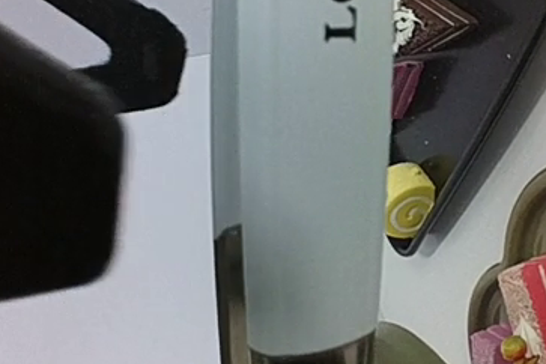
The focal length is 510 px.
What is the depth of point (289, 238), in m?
0.066
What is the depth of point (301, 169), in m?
0.064
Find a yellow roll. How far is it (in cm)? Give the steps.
Pixel: (409, 184)
Edges: (409, 237), (411, 163)
Size in the image = sqrt((411 - 409)^2 + (237 - 163)^2) = 74 px
Physical size: about 6.3 cm
Depth = focal length * physical size / size in the image = 510 * 6.3 / 74 = 43.4 cm
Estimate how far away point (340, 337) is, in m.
0.070
